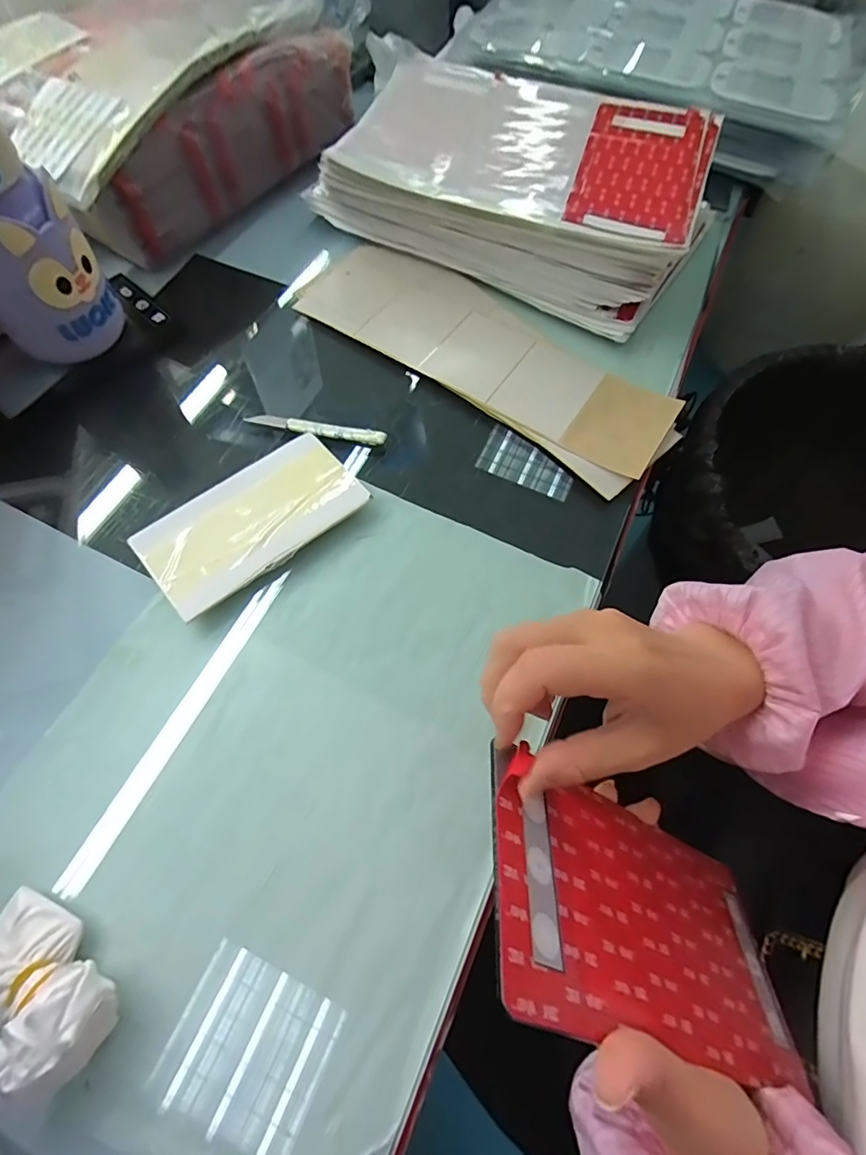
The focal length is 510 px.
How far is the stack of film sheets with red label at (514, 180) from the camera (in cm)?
49.3
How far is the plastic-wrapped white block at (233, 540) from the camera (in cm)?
36.2
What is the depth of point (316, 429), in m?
0.40
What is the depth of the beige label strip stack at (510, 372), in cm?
44.0
